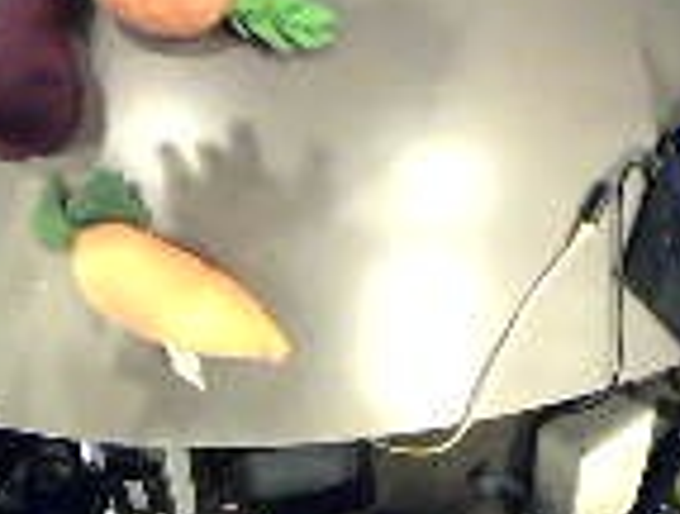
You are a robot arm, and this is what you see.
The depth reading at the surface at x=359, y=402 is 0.305 m.
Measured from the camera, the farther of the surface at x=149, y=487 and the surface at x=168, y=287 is the surface at x=149, y=487.
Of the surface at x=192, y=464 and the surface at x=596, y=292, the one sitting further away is the surface at x=192, y=464.
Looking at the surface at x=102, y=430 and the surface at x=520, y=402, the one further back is the surface at x=520, y=402.
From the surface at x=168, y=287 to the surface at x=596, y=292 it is 0.456 m.
